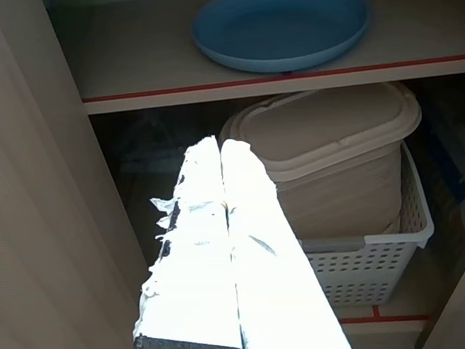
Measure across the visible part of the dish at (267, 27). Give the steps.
True size ≈ 19.4 cm
Edges: (191, 27), (369, 27)
Apparent size = 369 − 191 = 178 px
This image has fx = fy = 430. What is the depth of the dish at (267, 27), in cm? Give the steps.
Distance = focal length × true size ÷ apparent size = 430 × 19.4 ÷ 178 = 46.9 cm
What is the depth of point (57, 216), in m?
0.36
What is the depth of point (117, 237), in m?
0.53
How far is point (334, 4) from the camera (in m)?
0.51
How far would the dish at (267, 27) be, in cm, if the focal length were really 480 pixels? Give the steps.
Distance = focal length × true size ÷ apparent size = 480 × 19.4 ÷ 178 = 52.3 cm
